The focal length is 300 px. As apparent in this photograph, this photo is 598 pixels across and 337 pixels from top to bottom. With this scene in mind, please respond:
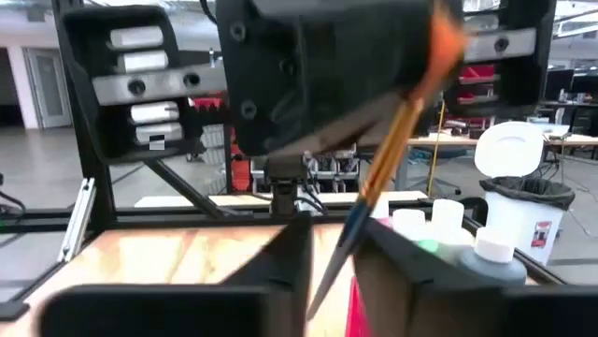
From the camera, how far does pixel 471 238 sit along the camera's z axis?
0.887 feet

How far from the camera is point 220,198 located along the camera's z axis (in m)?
0.752

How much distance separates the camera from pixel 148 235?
22.74 inches

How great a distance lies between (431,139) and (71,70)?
90.42 inches

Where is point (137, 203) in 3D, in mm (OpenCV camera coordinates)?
(-379, 77, 698)

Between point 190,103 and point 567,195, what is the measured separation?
216.3 cm

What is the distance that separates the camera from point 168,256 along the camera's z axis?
509mm

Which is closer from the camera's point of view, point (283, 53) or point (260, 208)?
point (283, 53)

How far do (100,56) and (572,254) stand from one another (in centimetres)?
289.7

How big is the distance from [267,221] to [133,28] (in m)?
0.529

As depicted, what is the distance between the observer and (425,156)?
3252 mm

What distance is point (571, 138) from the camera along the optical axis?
7.621 ft

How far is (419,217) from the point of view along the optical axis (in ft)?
0.875

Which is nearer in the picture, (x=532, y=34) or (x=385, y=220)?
(x=532, y=34)

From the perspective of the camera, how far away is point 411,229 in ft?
0.861

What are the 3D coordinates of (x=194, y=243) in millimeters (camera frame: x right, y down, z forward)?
(-193, 133, 548)

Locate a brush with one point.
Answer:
[374,191]

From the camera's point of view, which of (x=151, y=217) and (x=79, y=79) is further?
(x=151, y=217)
